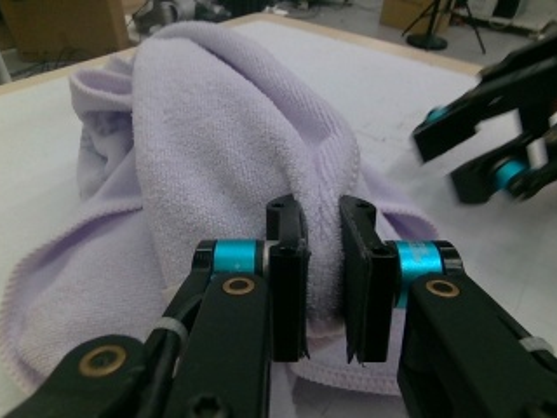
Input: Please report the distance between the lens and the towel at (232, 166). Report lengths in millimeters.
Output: 125mm
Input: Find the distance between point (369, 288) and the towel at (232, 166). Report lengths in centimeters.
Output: 6.6cm
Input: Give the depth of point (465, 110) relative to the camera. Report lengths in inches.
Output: 8.5in
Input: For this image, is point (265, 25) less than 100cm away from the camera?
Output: yes
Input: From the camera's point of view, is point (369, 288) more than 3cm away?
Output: yes
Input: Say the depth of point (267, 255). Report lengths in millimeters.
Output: 81mm
